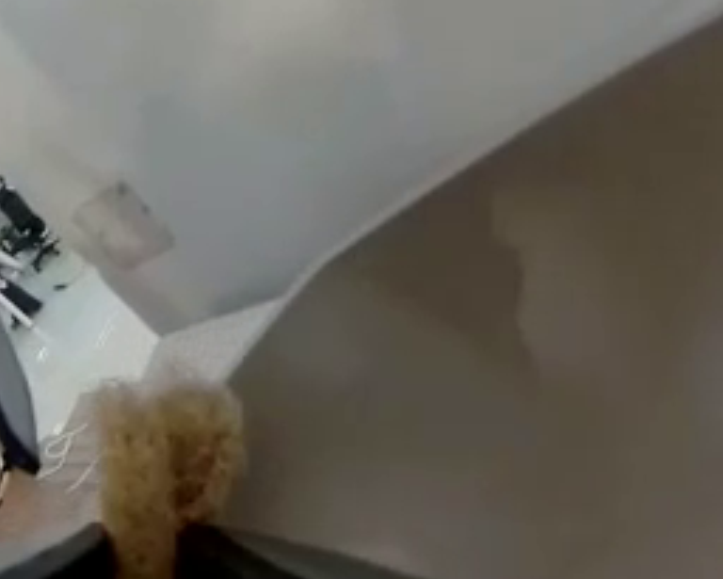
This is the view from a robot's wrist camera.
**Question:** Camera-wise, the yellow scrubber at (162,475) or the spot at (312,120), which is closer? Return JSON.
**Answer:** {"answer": "yellow scrubber at (162,475)"}

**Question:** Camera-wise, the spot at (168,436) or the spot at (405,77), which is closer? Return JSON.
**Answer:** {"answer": "spot at (168,436)"}

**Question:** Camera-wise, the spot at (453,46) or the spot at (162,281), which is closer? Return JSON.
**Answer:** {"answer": "spot at (453,46)"}

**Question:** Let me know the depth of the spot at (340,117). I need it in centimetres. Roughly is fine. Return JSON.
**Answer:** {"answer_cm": 20}

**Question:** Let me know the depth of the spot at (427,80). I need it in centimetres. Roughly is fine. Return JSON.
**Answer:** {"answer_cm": 19}

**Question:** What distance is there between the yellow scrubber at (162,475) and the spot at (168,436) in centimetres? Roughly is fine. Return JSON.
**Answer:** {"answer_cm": 1}

